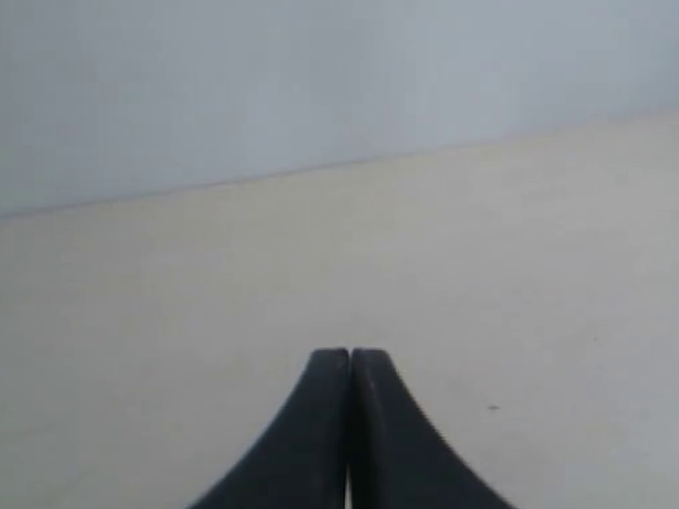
depth to the table at (565, 239)	67 centimetres
extra depth of the spot at (181, 192) over the spot at (230, 357)	20 centimetres
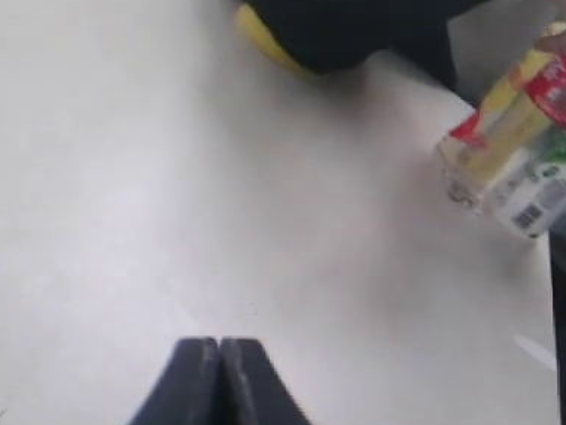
depth to the spot at (67, 386)	33 centimetres
extra depth of the spot at (347, 76) over the spot at (145, 149)	27 centimetres
